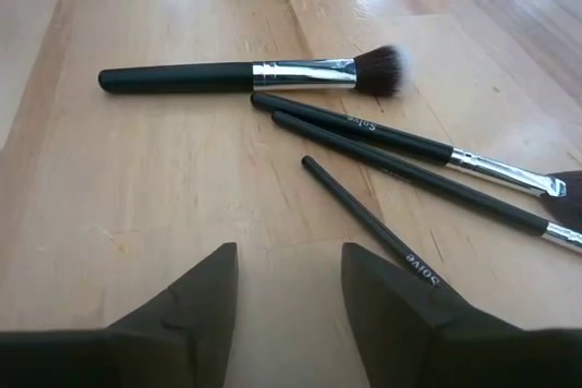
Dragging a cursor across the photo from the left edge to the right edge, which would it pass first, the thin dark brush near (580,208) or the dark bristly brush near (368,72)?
the dark bristly brush
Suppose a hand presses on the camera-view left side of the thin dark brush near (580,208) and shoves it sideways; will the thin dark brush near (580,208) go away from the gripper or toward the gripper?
away from the gripper
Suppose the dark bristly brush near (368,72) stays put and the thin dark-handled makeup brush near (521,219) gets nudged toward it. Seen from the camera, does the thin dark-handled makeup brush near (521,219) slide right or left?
left
